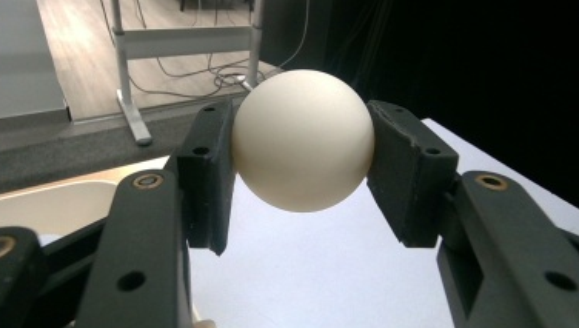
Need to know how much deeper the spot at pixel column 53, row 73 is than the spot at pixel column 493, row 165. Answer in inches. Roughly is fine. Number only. 36
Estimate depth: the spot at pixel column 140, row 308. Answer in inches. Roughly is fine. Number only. 2
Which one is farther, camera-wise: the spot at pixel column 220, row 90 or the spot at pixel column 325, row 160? spot at pixel column 220, row 90
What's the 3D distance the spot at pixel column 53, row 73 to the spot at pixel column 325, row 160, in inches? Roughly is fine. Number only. 74
